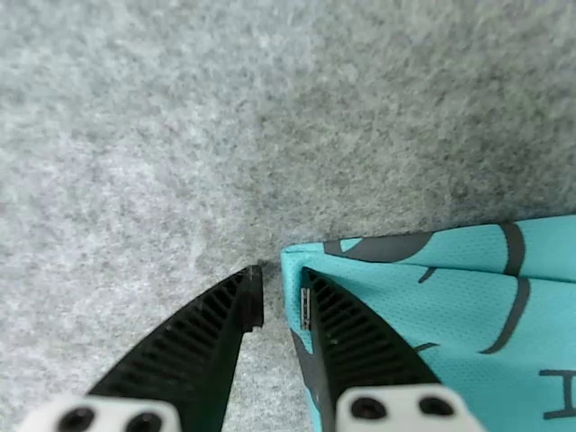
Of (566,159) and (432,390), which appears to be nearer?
(432,390)

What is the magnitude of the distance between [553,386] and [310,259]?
0.088m

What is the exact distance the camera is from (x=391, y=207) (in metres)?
0.115

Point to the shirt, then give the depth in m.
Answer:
(450, 288), 0.118 m

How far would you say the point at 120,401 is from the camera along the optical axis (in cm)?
7.5

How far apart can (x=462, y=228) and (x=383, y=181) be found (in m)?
0.026

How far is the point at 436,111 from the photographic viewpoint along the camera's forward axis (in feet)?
0.335

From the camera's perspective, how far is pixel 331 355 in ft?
0.293

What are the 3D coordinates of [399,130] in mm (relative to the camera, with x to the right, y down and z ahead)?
(31, -21, 105)

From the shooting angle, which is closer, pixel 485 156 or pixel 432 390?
pixel 432 390

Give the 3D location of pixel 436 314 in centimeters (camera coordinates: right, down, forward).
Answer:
(4.7, 3.0, 12.1)

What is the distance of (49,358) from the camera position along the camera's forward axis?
141mm

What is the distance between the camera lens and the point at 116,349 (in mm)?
140

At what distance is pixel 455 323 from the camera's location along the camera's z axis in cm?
12.1

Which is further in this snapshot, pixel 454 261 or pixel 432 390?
pixel 454 261

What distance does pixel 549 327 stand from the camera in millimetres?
120

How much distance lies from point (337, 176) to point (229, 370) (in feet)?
0.189

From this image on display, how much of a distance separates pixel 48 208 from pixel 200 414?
0.073 meters
